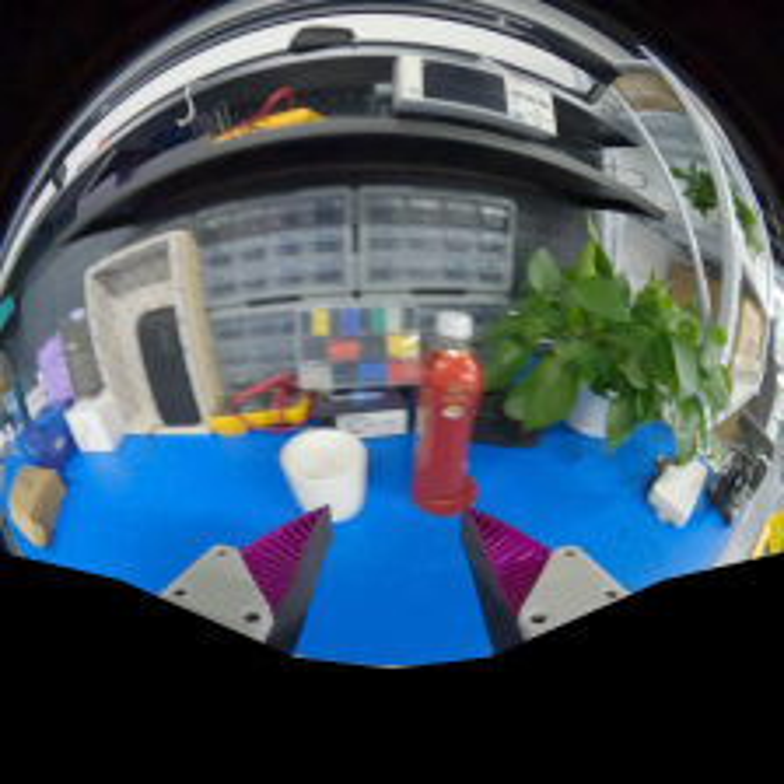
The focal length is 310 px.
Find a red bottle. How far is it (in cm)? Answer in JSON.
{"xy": [449, 425], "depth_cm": 28.7}
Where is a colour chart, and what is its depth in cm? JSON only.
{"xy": [358, 351], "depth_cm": 48.2}
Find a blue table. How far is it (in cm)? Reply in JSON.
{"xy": [176, 526], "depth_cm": 28.7}
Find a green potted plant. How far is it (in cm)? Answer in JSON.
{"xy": [617, 344], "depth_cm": 32.6}
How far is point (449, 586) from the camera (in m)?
0.25
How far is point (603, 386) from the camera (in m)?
0.36
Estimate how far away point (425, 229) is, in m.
0.46
